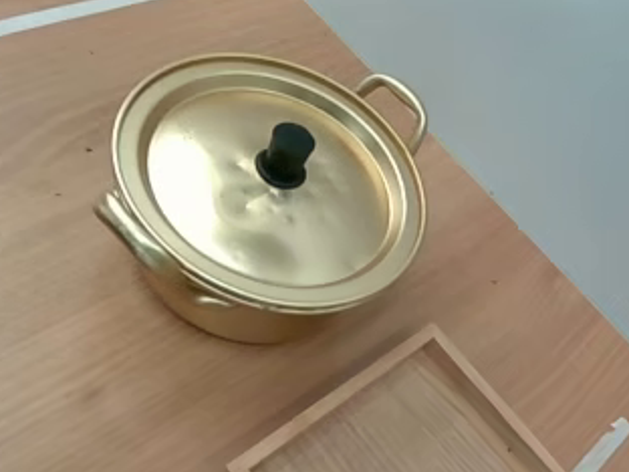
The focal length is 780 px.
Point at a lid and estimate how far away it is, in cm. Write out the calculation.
Position in the image: (271, 180)
Edges: (121, 109), (413, 255)
Span in the image = √((413 - 121)² + (255 - 109)²) = 326 px
Actual span ≈ 16.9 cm
Depth = focal length × actual span / span in the image = 780 × 16.9 / 326 = 40.4 cm
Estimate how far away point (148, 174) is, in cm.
38.7
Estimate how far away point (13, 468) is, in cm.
35.7
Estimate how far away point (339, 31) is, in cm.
61.3
